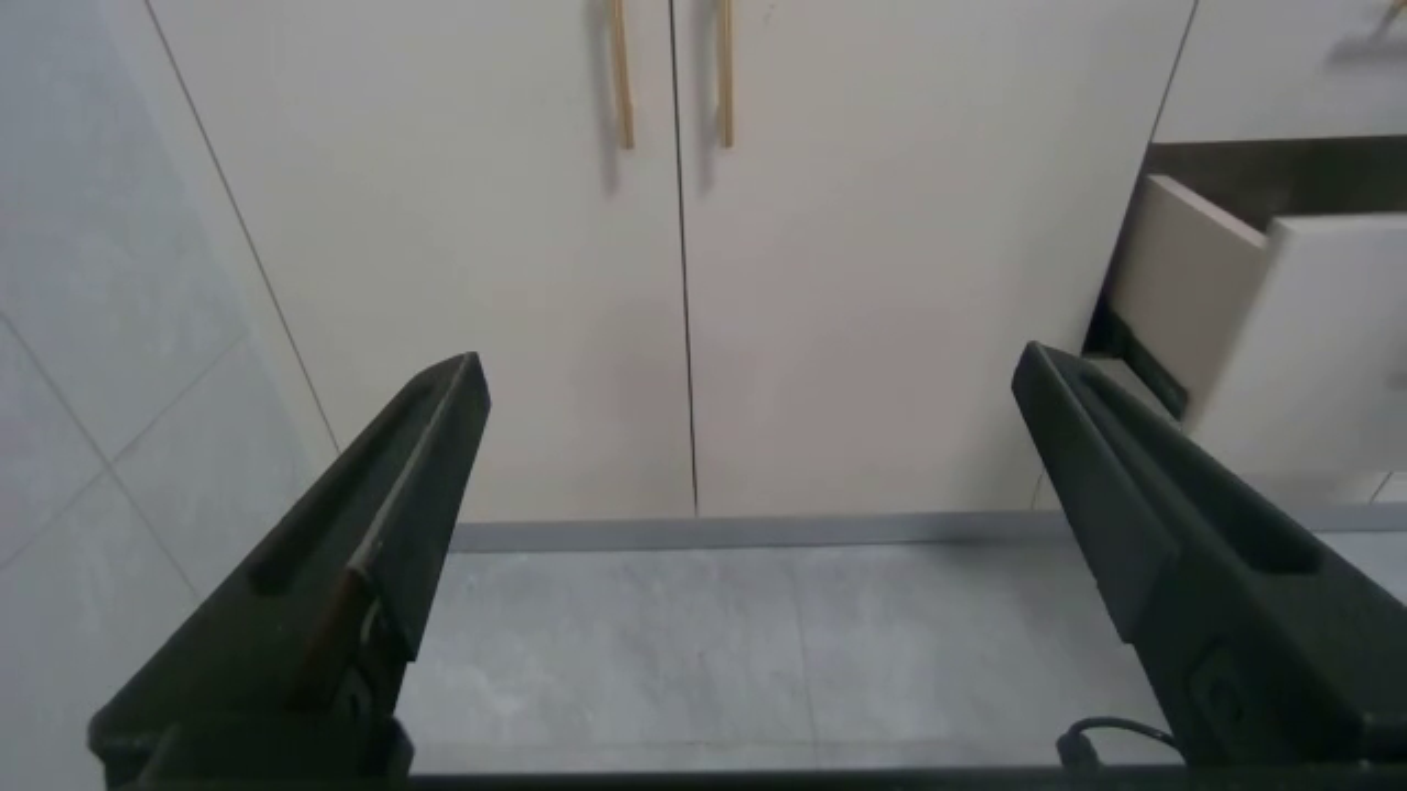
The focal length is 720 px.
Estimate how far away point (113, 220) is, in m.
0.540
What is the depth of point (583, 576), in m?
0.971
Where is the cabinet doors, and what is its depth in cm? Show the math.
Location: (671, 198)
Edge pixels: (262, 266), (679, 245)
Apparent size = sqrt((679 - 262)^2 + (266 - 245)^2) = 418 px
Actual size ≈ 39.7 cm
Depth = focal length * actual size / apparent size = 720 * 39.7 / 418 = 68.4 cm
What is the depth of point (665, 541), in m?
0.994
